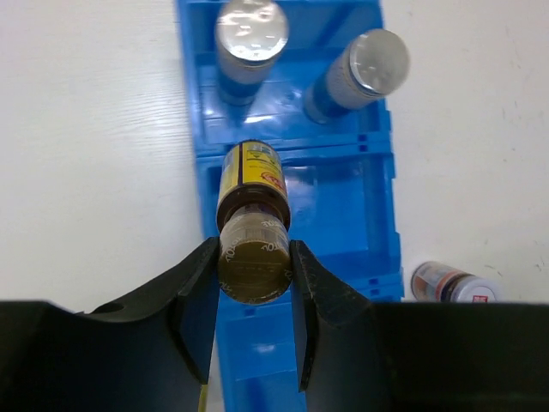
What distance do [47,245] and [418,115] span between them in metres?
0.51

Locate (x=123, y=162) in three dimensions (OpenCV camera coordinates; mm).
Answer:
(-178, -57, 411)

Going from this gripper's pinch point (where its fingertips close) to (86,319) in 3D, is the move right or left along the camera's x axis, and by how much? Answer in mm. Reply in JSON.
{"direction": "left", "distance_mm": 17}

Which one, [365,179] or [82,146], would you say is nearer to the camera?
[82,146]

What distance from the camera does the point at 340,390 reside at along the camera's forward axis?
0.201 feet

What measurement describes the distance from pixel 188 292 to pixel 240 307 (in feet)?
0.85

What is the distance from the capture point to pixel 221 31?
276 mm

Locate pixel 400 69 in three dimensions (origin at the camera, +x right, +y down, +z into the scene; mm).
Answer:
(120, -127, 303)

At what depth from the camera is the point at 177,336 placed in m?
0.08

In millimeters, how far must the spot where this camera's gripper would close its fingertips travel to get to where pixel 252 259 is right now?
26

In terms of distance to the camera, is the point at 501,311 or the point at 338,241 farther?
the point at 338,241

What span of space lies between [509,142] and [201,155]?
0.46 meters

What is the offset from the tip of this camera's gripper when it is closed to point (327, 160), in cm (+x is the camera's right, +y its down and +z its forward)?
(7.0, -7.1, 22.0)

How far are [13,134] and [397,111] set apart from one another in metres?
0.49

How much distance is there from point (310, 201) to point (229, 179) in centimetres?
28.5

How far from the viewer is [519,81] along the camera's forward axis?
0.49 metres

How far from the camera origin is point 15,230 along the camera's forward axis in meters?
0.40

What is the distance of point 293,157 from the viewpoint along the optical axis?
1.096 ft

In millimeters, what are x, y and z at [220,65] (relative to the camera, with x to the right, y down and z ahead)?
(-45, -138, 322)

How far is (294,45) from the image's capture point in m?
0.42

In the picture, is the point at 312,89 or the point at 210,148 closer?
the point at 210,148

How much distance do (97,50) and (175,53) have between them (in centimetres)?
9.1

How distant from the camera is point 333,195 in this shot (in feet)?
1.50

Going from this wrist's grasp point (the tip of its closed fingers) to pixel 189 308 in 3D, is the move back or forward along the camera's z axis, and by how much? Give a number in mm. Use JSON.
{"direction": "back", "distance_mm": 60}

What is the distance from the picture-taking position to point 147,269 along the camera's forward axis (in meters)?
0.42

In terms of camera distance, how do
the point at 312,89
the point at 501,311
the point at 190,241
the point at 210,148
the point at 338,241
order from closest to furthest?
the point at 501,311
the point at 210,148
the point at 312,89
the point at 190,241
the point at 338,241

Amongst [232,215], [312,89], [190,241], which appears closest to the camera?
[232,215]
